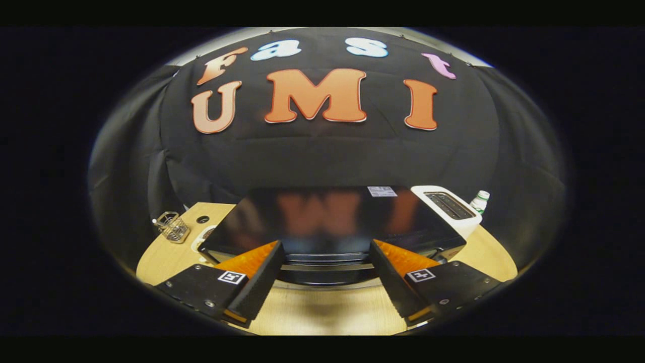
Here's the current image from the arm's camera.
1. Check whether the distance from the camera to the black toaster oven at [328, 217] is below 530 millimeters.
yes
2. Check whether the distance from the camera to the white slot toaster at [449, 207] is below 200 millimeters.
no
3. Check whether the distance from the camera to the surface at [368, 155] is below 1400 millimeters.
yes
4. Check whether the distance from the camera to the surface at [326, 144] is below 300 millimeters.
no
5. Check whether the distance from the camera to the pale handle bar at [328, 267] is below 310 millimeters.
yes
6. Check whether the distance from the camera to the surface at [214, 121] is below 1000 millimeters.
yes
